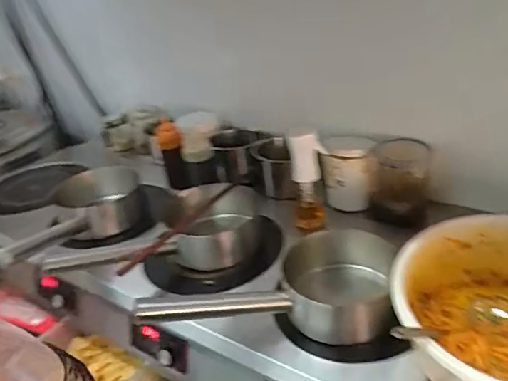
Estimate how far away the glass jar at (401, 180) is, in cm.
106.6
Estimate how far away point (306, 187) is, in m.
1.000
